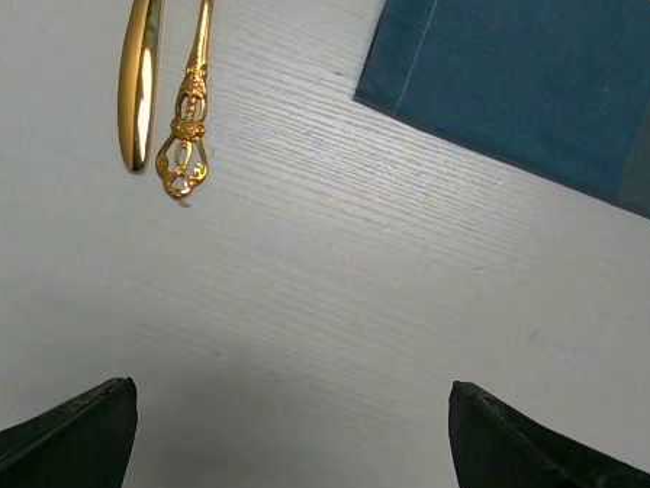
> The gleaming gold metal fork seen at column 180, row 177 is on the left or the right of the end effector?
Left.
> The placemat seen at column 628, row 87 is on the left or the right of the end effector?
Right.
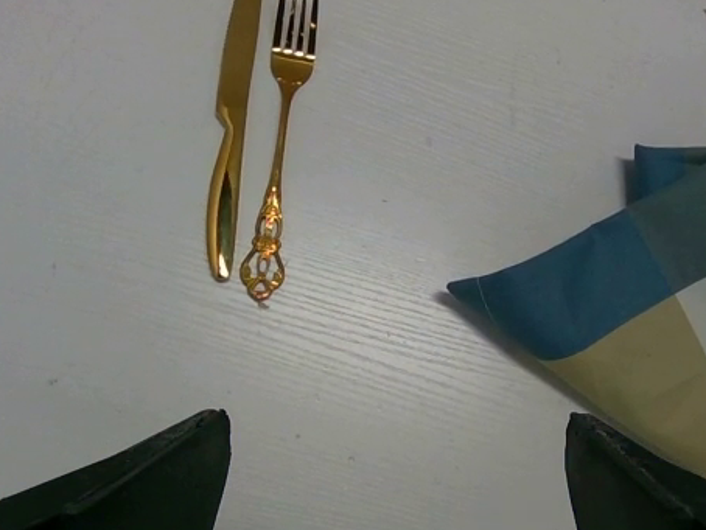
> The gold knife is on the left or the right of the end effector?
Left.
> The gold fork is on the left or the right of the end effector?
Left.
